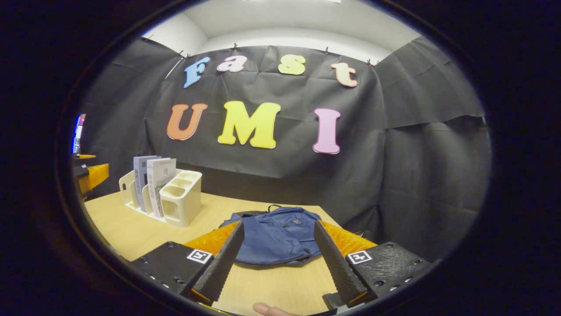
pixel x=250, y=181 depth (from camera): 795 mm
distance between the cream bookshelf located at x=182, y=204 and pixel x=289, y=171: 560 mm
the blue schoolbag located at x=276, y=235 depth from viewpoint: 421 mm
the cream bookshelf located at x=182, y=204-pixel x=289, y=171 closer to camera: the cream bookshelf located at x=182, y=204
